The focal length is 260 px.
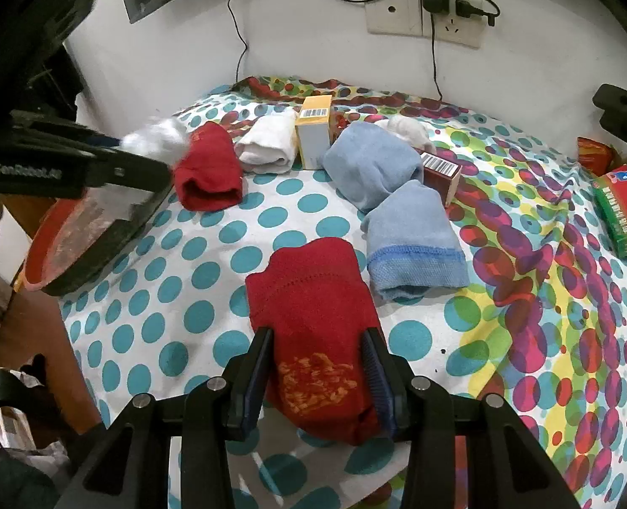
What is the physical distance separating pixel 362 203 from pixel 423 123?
17.0cm

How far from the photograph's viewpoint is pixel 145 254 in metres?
0.208

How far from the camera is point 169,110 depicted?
0.646m

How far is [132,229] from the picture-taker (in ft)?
0.727

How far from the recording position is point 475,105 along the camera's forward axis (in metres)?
0.290

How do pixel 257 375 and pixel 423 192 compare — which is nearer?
pixel 257 375

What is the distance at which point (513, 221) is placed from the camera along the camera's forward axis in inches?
6.78

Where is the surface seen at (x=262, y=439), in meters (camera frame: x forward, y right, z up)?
(0.107, -0.027, -0.095)

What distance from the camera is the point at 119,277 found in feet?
0.639

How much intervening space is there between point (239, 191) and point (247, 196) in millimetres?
13

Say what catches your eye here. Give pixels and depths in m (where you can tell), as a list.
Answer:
- table (216, 277): 0.178 m
- white plastered wall (316, 45): 0.342 m
- beige socket plate (422, 18)

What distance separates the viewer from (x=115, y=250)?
8.31 inches

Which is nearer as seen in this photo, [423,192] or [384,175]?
[423,192]

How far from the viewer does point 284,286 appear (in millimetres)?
119

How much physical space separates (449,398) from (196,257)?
0.632ft

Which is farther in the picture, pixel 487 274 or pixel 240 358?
pixel 487 274

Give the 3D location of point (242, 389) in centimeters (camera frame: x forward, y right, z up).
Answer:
(7.2, -2.3, -4.2)

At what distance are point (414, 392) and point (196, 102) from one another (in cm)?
58.6
